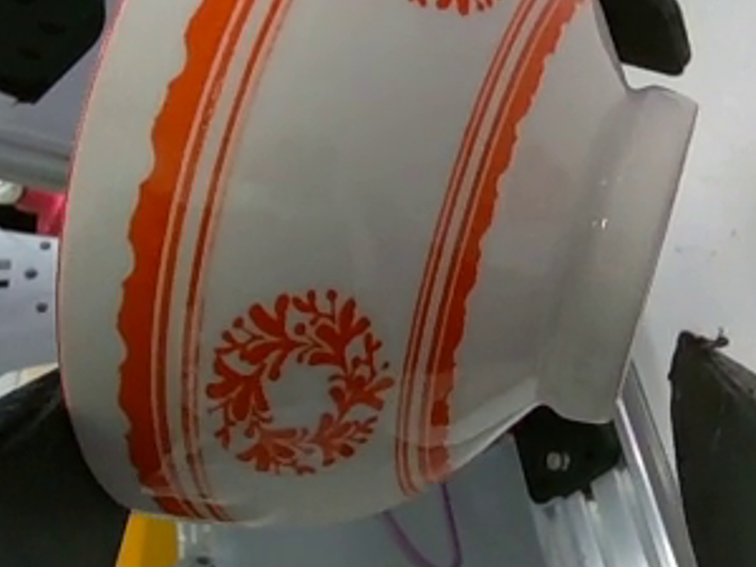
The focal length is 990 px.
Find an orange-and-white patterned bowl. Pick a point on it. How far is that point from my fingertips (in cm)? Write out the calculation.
Where the fingertips would meet: at (407, 359), depth ~ 14.9 cm
Orange-and-white patterned bowl: at (376, 177), depth ~ 10.6 cm
Forward = object depth - fingertip depth = 10.6 - 14.9 = -4.3 cm
Right of the fingertips ~ -0.2 cm
Down from the fingertips ~ -2.5 cm
Distance = sqrt(forward**2 + right**2 + down**2) = sqrt((-4.3)**2 + (-0.2)**2 + (-2.5)**2) = 5.0 cm
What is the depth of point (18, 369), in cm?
47.5
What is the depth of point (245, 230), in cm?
10.4
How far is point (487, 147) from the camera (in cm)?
11.2
